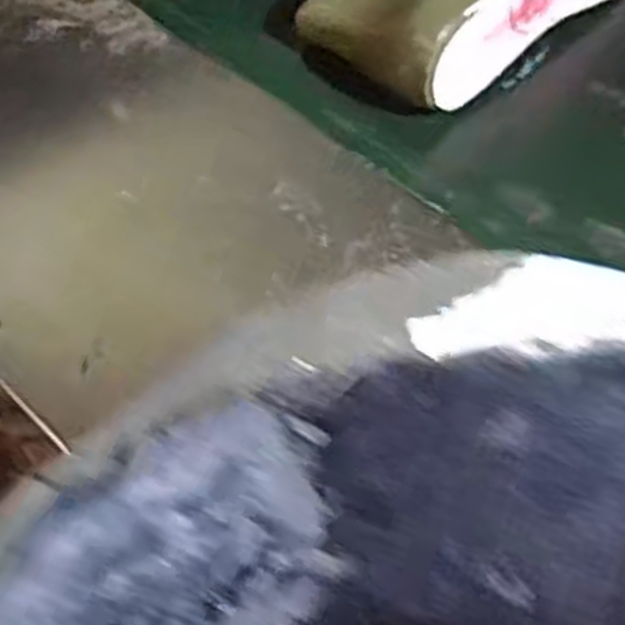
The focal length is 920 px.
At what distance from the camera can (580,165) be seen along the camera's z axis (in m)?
0.543

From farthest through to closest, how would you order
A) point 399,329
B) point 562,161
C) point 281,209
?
point 562,161
point 281,209
point 399,329

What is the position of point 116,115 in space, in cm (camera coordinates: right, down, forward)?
(-10.7, -10.8, 48.8)

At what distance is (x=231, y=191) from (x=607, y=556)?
27.3 centimetres

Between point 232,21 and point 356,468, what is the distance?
0.410 metres

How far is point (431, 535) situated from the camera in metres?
0.256

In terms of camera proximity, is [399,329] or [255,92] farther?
[255,92]

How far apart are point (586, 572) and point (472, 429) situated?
0.048 meters

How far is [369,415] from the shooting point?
9.61 inches

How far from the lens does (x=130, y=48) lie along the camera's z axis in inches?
20.61

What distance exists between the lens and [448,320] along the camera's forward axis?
9.60 inches

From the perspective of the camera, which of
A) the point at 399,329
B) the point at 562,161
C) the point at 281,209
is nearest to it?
the point at 399,329

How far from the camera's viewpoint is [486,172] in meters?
0.533

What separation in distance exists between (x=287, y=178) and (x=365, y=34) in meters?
0.109

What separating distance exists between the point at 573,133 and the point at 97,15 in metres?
0.291

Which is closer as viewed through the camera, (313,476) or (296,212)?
(313,476)

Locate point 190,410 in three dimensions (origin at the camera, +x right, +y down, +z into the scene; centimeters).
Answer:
(-2.8, 2.2, 20.9)

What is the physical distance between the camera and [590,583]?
254mm

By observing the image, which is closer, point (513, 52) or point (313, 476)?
point (313, 476)

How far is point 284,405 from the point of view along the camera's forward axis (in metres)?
0.229

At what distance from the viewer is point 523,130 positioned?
1.823 feet

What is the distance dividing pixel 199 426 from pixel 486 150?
0.376m

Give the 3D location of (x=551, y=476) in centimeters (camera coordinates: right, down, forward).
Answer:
(6.2, 4.3, 25.1)
